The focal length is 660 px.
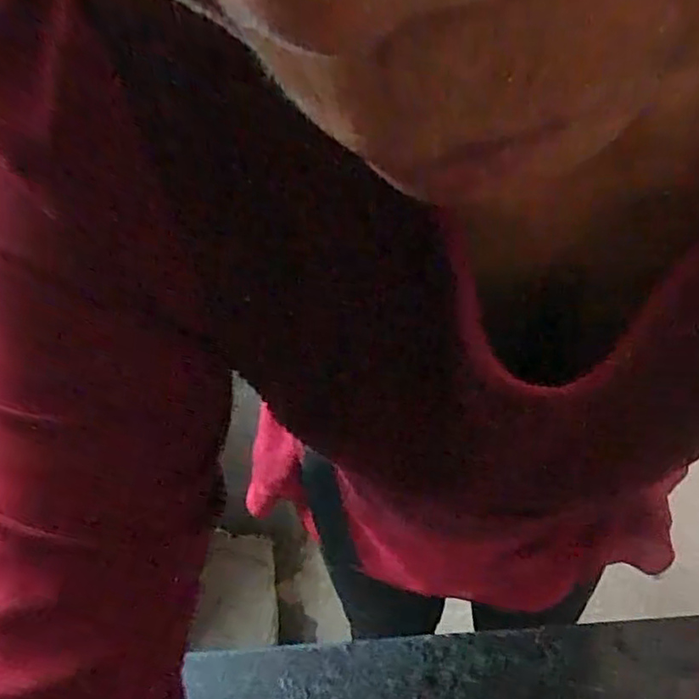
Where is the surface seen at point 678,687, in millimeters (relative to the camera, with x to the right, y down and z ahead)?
(201, 206, 356)

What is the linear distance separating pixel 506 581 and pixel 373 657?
0.217 metres

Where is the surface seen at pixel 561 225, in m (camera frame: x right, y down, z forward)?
(0.070, -0.036, 0.226)

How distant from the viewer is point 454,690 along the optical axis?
365 mm

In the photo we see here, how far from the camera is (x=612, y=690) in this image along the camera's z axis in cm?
36.0

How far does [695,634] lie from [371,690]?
209mm

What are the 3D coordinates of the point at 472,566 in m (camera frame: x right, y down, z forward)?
(0.109, 0.194, 0.544)

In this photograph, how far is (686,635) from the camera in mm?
381

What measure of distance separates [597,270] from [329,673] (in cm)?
29.0

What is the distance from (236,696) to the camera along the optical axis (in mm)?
371

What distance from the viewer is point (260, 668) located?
0.384m

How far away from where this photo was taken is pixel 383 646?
0.393 m

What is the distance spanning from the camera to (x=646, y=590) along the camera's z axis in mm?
1187

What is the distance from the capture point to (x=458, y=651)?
38.6 cm

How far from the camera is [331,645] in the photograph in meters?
0.397
